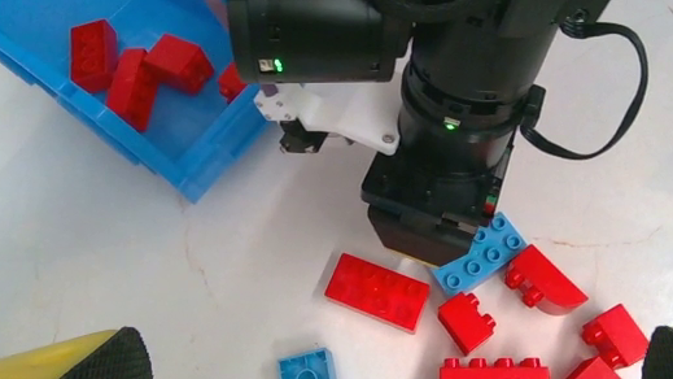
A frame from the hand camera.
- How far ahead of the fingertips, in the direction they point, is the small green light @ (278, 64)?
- The small green light @ (278, 64) is 0.11 m ahead.
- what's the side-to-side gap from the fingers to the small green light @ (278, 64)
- Maybe 0.04 m to the left.
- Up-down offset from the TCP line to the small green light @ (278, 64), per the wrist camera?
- Move 0.03 m up.
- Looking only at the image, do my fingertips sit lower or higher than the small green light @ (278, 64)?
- The fingertips are lower in the image.
